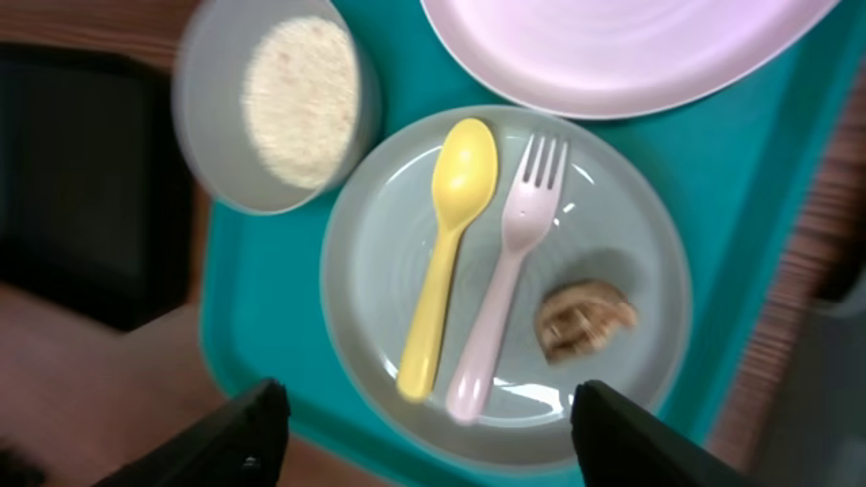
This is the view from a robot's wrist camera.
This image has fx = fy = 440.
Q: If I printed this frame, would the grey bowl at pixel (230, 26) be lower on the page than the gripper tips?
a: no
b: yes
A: a
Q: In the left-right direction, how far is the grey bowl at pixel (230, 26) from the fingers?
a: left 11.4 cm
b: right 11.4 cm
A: a
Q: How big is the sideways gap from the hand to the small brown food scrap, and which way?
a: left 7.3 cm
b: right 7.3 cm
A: b
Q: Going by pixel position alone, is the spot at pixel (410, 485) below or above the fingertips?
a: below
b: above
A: a
